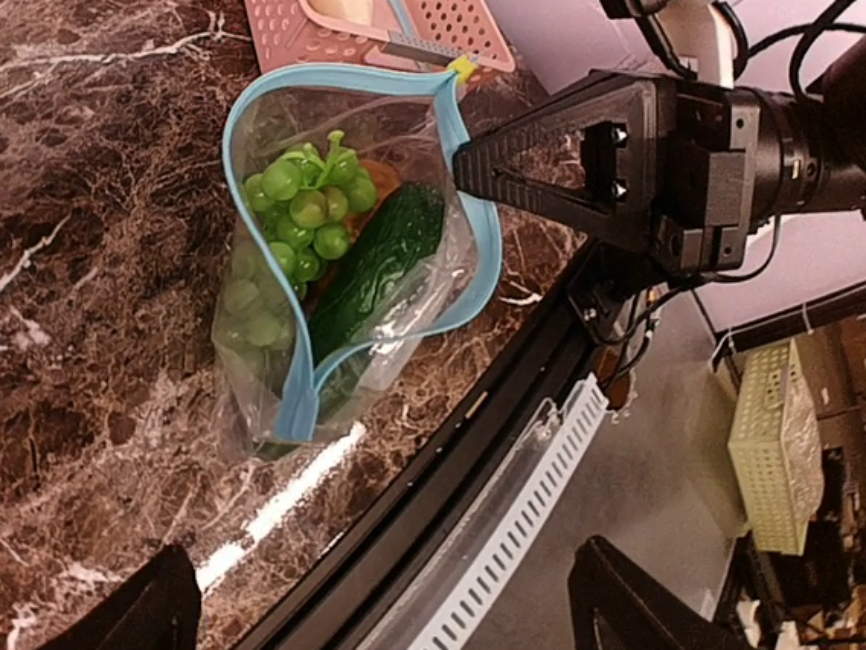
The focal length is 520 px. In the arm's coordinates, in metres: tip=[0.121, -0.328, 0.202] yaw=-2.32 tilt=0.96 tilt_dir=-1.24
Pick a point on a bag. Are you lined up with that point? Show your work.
Bag: pixel (304, 168)
Spot straight below the gripper: (176, 519)
Gap right in the image ≈ 0.019 m
Gap up in the image ≈ 0.154 m
Image right, in the arm's axes = (cos(yaw), sin(yaw)) = (cos(-2.32), sin(-2.32)) = (-0.681, -0.732)
Image up, in the arm's axes = (-sin(yaw), cos(yaw)) = (0.732, -0.681)
Move = gap right × image right + gap up × image up = 0.019 × (-0.681, -0.732) + 0.154 × (0.732, -0.681) = (0.100, -0.119) m
Target = tip + move = (0.121, -0.328) + (0.100, -0.119) = (0.221, -0.447) m
Distance to move = √(0.100² + (-0.119)²) = 0.155 m
Lined up (within 0.02 m)? 0.155 ≥ 0.02, so no
